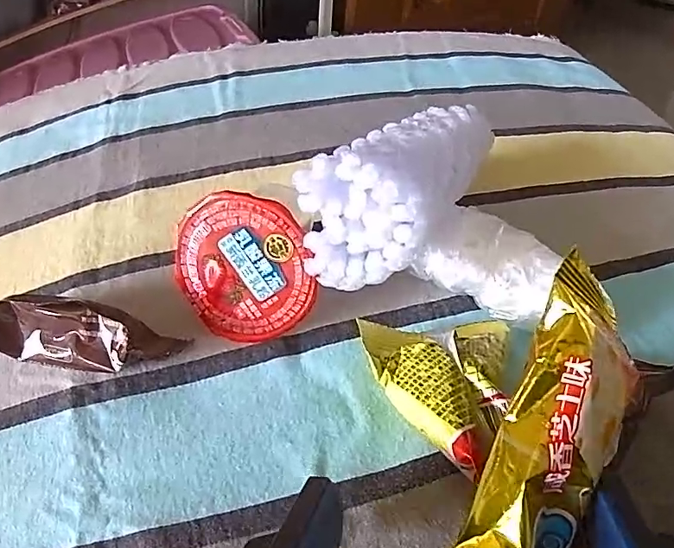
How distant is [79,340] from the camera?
0.487ft

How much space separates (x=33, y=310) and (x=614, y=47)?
2.324m

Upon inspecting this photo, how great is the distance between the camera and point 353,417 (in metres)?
0.144

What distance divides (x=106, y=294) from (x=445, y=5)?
127.9 centimetres

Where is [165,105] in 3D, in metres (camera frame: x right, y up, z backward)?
(-0.100, 0.095, -0.279)

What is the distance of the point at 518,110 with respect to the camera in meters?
0.275

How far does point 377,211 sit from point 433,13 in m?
1.270

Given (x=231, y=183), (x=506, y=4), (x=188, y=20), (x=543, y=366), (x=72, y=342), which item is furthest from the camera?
(x=506, y=4)

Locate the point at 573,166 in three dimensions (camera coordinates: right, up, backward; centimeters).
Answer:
(11.2, 5.5, -23.7)

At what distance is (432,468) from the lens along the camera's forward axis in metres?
0.133

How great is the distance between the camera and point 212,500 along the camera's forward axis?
0.127 meters

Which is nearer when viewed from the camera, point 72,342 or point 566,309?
point 566,309

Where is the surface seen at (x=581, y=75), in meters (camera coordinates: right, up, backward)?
(0.160, 0.144, -0.324)

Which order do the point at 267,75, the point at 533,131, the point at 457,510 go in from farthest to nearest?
the point at 267,75 → the point at 533,131 → the point at 457,510

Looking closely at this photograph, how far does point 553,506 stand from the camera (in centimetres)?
9.0

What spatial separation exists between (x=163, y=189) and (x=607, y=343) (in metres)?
0.186

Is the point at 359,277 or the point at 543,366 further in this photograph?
the point at 359,277

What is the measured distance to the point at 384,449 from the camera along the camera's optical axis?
0.450 ft

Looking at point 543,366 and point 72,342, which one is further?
point 72,342

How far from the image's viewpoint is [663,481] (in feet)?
0.406

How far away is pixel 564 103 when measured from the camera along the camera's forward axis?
0.288 m

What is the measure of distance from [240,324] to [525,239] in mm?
93
